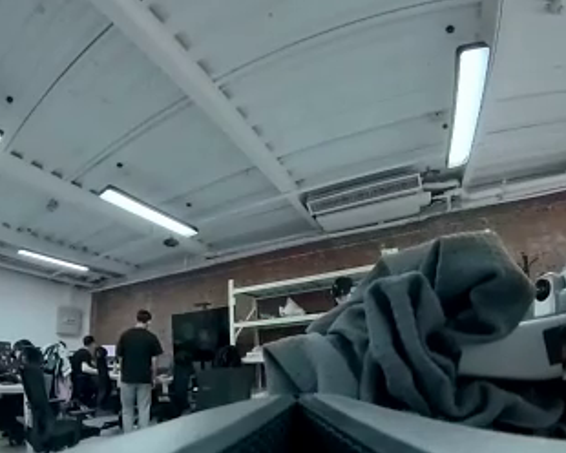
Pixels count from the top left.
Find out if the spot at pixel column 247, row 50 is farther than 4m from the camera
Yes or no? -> no
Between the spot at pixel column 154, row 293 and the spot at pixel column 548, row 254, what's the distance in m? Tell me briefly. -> I'd say 5.93m.
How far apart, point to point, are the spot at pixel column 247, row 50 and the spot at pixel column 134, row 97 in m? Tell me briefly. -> 0.93m or so.
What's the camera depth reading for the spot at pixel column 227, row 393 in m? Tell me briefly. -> Estimated at 2.07m.
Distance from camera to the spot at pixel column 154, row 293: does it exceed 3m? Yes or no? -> yes
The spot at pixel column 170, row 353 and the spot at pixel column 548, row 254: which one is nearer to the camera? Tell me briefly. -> It's the spot at pixel column 548, row 254.
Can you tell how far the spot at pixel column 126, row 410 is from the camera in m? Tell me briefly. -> Roughly 2.62m from the viewpoint.
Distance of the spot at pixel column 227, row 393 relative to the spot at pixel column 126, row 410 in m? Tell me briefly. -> Around 1.68m.
